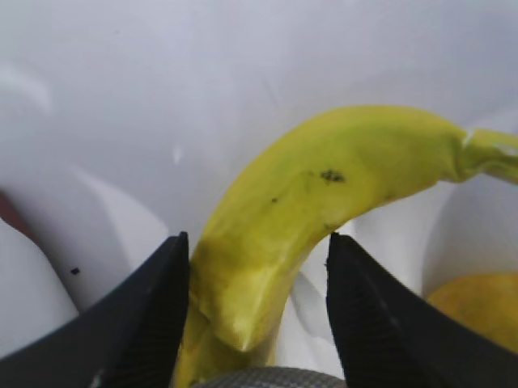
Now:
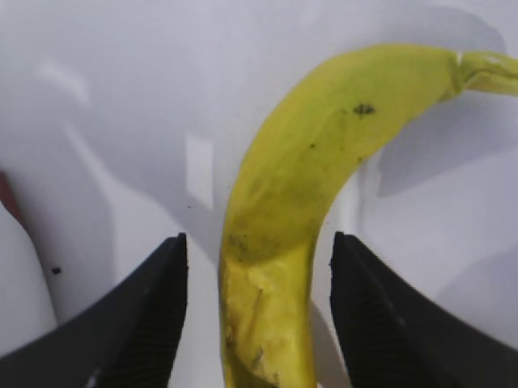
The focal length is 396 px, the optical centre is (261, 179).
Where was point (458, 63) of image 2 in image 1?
moved
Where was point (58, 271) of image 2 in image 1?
[77, 271]
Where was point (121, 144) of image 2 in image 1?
[96, 134]
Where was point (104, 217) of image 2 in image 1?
[101, 209]
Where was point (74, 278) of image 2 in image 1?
[90, 275]
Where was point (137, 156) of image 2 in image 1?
[113, 142]
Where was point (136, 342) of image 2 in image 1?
on the gripper
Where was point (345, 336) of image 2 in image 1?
on the gripper
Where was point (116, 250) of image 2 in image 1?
[120, 239]
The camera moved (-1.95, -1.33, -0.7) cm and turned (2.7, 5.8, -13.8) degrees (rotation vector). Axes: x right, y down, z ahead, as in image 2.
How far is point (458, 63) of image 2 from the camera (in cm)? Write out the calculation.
Match in image 1: it moved, so can't triangulate
Depth ≈ 11.5 cm
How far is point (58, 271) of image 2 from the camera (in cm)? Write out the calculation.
Match in image 1: (77, 271)
Lens distortion: small
Corrected for the turn = (77, 271) rotated by (-2.7, -5.8, 13.8) degrees = (3, 242)
Shift in x = 3 − 58 = -55 px
Pixels from centre = 3 − 261 = -258 px
Depth = (focal length × move right − pixels from centre × move ahead) ÷ shift = (396 × (-1.95) − (-258) × (-0.7)) ÷ (-55) = (-772.2 − 180.6) ÷ (-55) = -952.8 ÷ (-55) = 17.3 cm
